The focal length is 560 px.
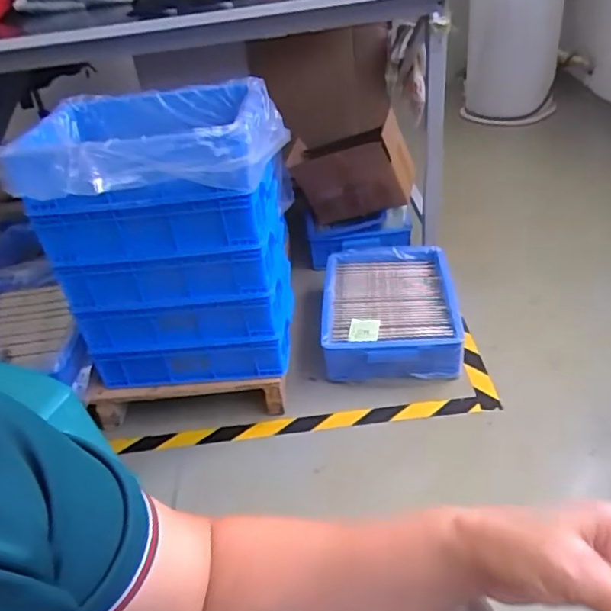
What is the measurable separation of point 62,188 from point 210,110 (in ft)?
1.29

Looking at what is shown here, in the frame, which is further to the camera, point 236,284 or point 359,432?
point 359,432

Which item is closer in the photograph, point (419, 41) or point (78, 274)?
point (78, 274)

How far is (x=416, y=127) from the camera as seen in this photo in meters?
1.97

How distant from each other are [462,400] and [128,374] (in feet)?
2.36

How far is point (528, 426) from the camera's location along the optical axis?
3.783 feet

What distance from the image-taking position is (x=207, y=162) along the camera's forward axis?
905 mm

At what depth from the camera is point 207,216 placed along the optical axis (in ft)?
3.25

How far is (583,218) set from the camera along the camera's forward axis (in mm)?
2164

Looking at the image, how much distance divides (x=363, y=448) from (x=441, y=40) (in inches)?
40.21

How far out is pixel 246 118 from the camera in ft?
3.04

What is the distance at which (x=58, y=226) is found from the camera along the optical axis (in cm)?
100.6

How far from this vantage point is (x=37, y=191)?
936 millimetres

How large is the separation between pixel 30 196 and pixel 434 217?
1.52m

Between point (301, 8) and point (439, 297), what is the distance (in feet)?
2.43

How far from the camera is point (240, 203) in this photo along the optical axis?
968mm

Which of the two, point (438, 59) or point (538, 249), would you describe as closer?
point (438, 59)

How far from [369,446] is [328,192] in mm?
851

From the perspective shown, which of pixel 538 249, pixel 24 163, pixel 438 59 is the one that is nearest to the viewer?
pixel 24 163

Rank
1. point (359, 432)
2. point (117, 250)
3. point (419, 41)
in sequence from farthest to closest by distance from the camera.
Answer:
point (419, 41) > point (359, 432) > point (117, 250)

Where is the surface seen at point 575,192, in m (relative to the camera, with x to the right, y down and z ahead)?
(1.087, -0.454, 2.264)

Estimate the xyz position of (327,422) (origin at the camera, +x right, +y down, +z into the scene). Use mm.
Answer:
(48, 252, 1221)

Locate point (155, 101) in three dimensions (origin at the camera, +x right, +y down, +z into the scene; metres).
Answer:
(-0.315, -0.428, 1.186)
